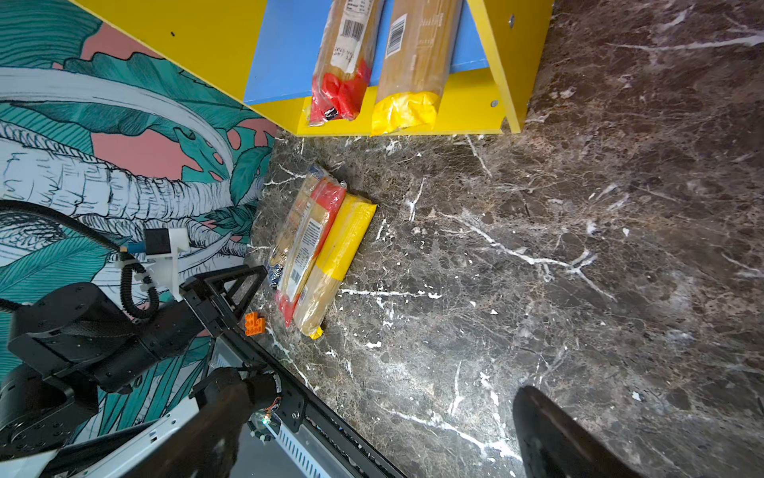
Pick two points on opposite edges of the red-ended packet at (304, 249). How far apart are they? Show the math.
Physical size ≈ 28.1 cm
Edge pixels: (279, 309), (334, 179)
Size in the image = √((334 − 279)² + (309 − 179)²) = 141 px
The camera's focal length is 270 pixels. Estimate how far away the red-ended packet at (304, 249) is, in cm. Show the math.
Depth = focal length × physical size ÷ size in the image = 270 × 28.1 ÷ 141 = 53.8 cm
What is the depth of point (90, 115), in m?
0.498
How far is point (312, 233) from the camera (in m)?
0.513
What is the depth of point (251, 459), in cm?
59.3
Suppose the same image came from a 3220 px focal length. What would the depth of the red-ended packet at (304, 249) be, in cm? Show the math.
Depth = focal length × physical size ÷ size in the image = 3220 × 28.1 ÷ 141 = 641.7 cm
